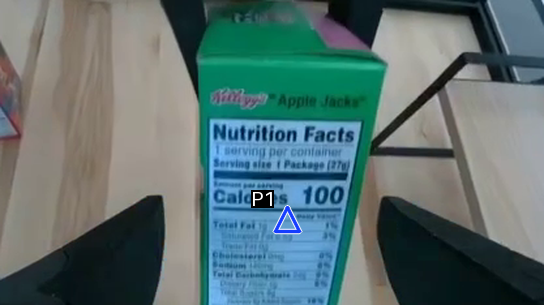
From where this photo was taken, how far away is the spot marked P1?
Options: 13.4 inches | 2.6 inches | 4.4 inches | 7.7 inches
4.4 inches
